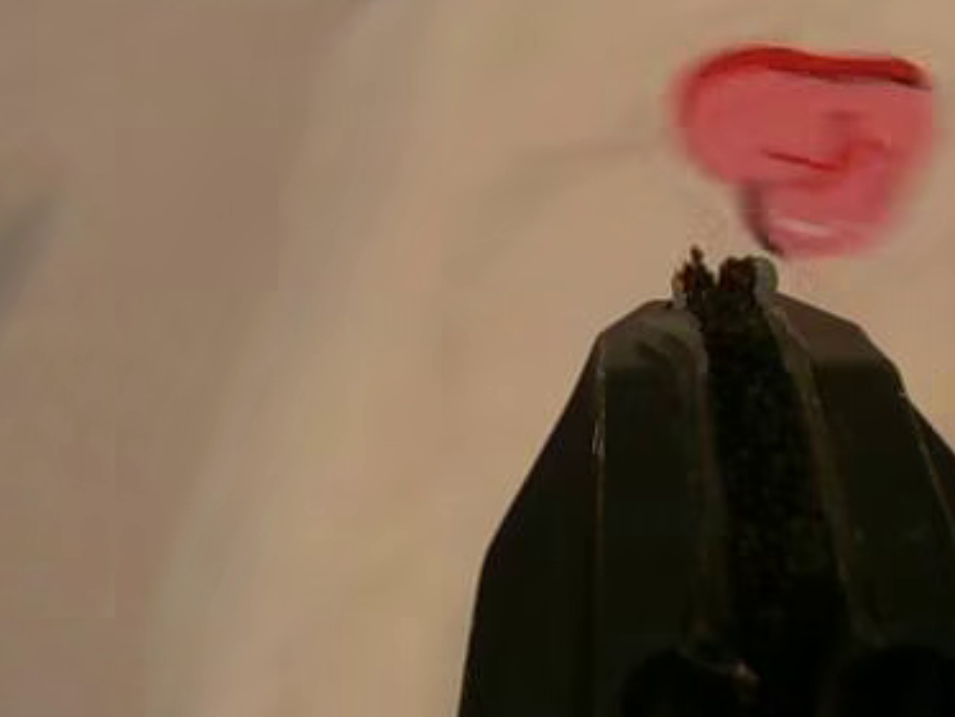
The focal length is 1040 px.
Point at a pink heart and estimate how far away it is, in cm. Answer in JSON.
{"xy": [805, 146], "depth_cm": 27.0}
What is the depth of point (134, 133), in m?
0.371
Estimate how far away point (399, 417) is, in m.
0.244
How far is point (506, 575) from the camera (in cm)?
6.8
